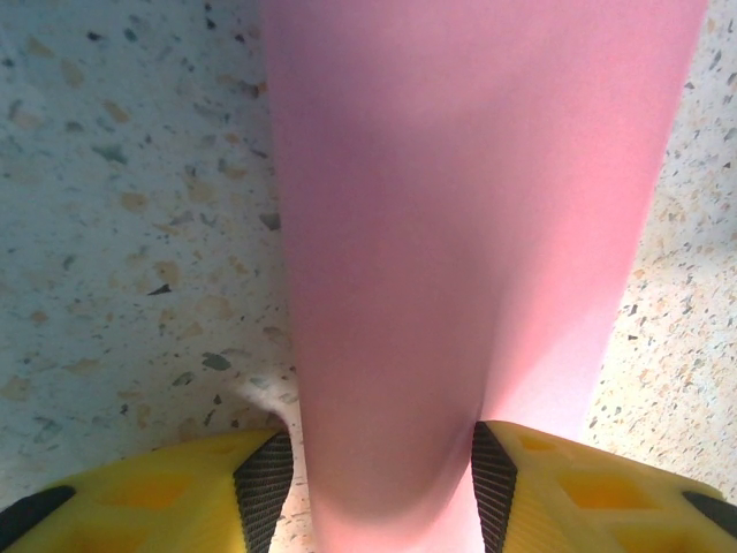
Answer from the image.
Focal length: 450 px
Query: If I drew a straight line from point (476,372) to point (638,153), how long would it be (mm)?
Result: Around 57 millimetres.
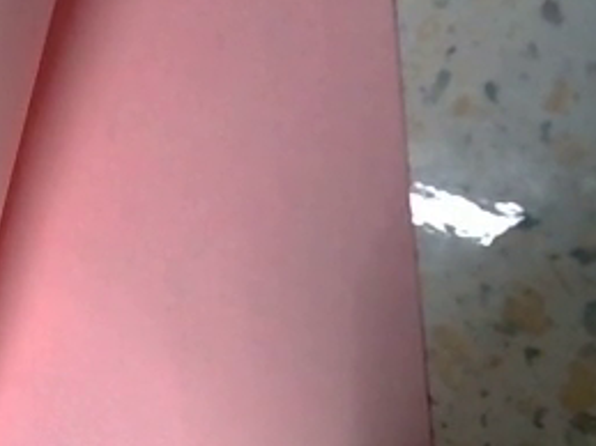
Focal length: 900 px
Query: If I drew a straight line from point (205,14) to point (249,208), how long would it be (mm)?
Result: Around 16 millimetres.
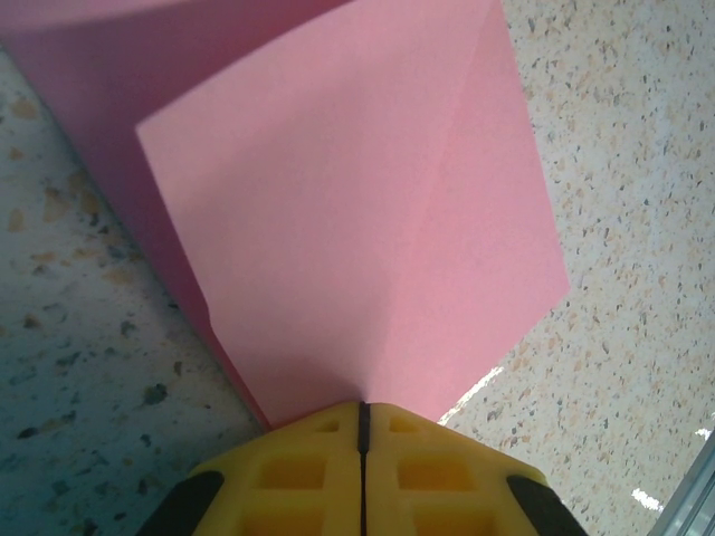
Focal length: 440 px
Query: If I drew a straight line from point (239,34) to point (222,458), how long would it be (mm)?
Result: Around 67 millimetres.
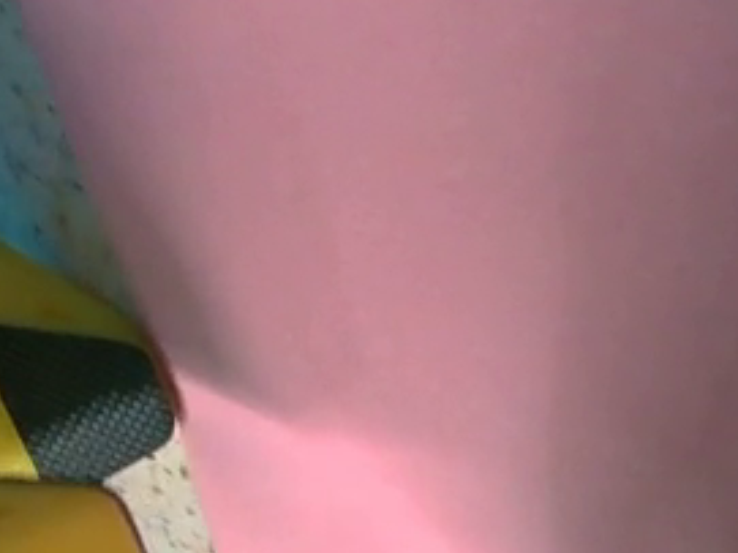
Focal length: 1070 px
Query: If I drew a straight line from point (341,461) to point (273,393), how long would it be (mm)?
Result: Around 12 millimetres.
